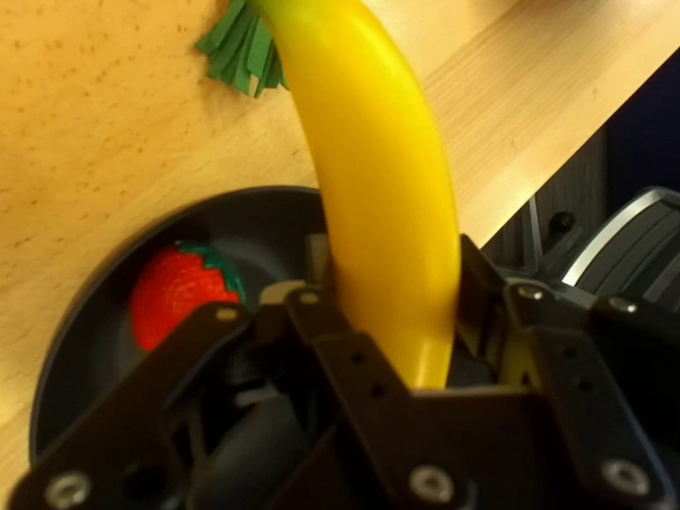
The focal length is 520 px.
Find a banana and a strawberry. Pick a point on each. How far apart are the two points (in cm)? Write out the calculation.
Banana: pixel (375, 146), depth ≈ 13.0 cm
Strawberry: pixel (189, 277), depth ≈ 20.9 cm
Difference in the image plane ≈ 7.5 cm
Depth difference = 20.9 - 13.0 = 7.9 cm
Total distance = sqrt(difference in the image plane^2 + depth difference^2) = sqrt(7.5^2 + 7.9^2) = 10.9 cm
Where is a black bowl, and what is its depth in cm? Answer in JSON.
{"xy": [255, 222], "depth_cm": 24.0}
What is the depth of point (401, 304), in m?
0.139
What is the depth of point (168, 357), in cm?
10.2
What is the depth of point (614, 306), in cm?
11.8
